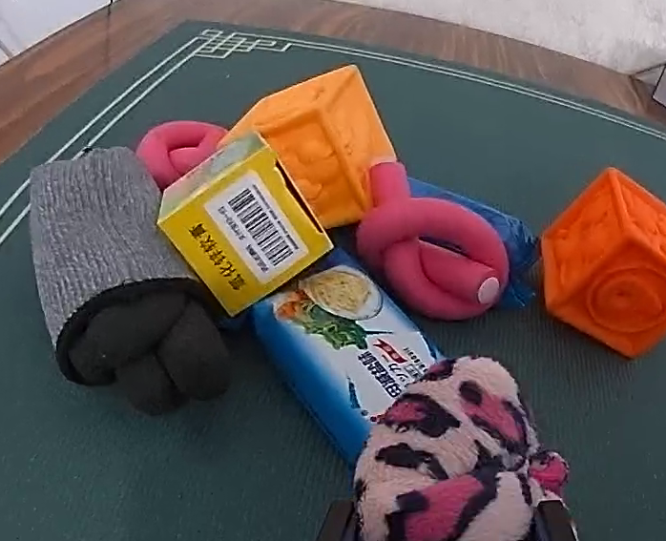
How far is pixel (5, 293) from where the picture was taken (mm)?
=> 226 mm
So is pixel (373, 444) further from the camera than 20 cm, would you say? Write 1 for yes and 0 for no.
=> 0
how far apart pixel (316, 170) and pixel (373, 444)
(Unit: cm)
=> 14.8 cm
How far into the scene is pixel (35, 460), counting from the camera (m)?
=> 0.170 m
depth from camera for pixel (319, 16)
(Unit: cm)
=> 59.9 cm
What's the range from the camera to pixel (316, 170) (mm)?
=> 238 mm
